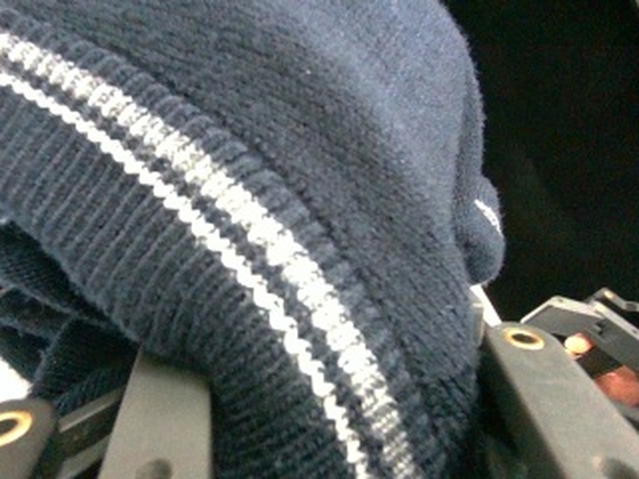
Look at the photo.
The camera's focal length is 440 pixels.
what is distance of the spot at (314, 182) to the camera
Approximately 0.065 m
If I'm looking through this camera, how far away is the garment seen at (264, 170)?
Approximately 0.063 m
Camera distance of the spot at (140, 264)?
Approximately 0.062 m
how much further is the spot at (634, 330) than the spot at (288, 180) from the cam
Approximately 0.201 m
